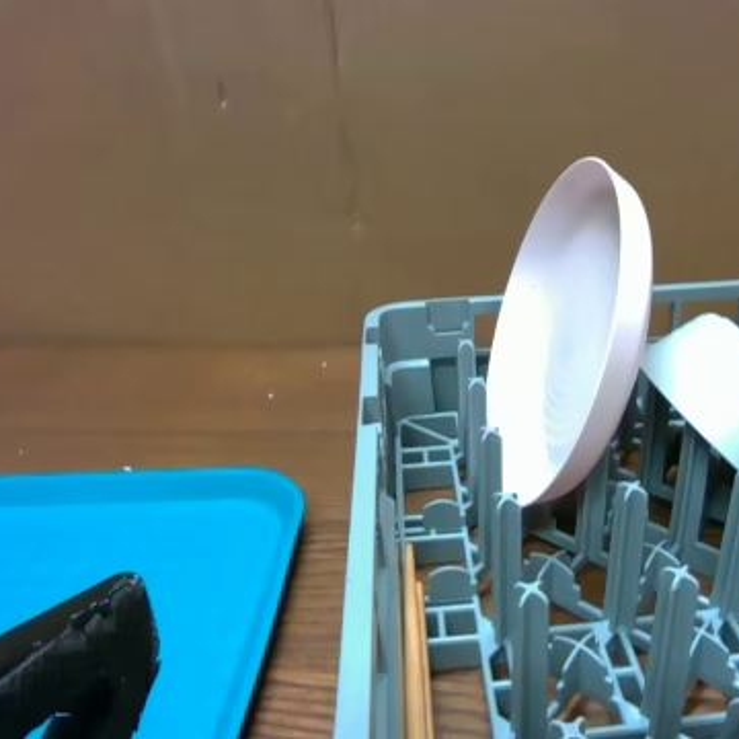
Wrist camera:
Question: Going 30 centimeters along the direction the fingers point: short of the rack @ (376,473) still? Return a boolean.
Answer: False

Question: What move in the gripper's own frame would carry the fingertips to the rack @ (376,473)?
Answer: It's 3.8 centimeters left, 8.2 centimeters down and 15.8 centimeters forward in the gripper's frame.

